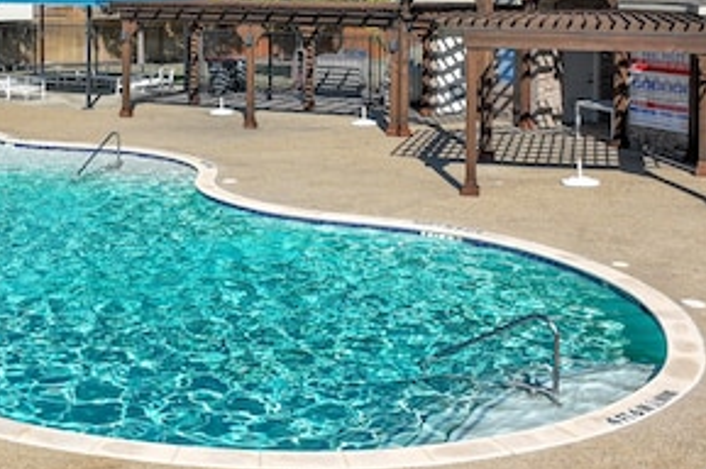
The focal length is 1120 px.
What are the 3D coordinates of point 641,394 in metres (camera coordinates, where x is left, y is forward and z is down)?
(-2.40, 9.94, 1.33)

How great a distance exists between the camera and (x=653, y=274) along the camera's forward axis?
14.0 meters

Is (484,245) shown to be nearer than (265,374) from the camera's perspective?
No

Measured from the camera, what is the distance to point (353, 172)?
21095 millimetres

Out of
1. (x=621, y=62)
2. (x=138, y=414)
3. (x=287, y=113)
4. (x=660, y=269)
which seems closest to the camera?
(x=138, y=414)

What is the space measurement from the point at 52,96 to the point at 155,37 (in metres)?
19.0

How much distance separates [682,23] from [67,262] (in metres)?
10.8

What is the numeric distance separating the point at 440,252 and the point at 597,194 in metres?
4.92

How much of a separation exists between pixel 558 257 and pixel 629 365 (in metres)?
3.50

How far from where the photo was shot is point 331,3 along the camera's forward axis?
91.8 feet

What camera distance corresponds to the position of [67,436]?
27.9 feet

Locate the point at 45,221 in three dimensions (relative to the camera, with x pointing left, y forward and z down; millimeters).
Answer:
(4845, 17186, -198)

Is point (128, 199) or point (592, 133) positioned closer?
point (128, 199)

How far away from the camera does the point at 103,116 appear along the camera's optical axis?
96.5 feet

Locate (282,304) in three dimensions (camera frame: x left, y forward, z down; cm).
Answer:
(85, 1332, 82)

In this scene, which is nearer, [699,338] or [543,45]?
[699,338]

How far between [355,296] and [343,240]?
256 cm

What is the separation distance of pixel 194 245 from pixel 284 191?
3.40 meters

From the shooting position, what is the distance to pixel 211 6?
2850 cm

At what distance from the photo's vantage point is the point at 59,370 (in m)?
11.0

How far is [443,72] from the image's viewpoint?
3155cm

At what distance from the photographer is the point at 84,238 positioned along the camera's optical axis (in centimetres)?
1617

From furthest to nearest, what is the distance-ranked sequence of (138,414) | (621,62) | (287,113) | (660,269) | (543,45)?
(287,113) > (621,62) > (543,45) > (660,269) > (138,414)
